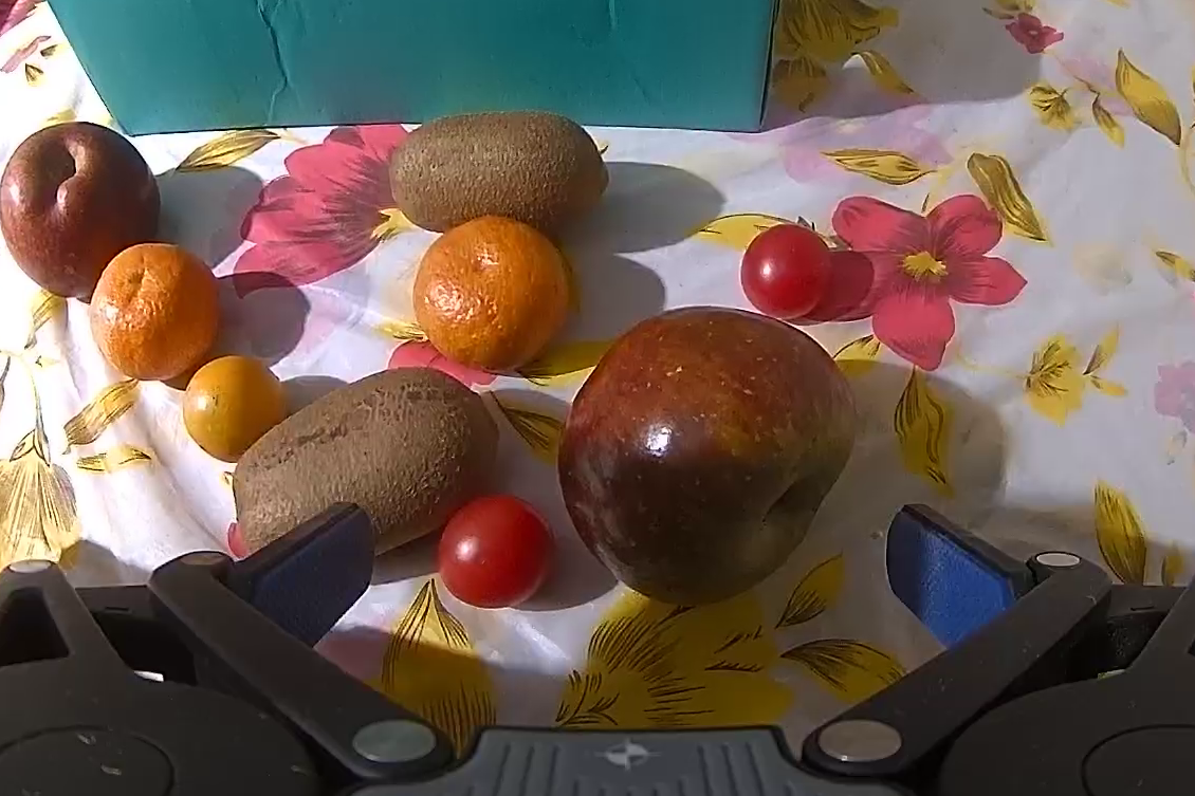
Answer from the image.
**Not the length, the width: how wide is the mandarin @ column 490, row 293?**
0.043 m.

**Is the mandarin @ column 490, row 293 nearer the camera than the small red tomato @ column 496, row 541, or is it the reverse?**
The small red tomato.

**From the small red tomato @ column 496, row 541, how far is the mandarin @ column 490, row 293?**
0.066 m.

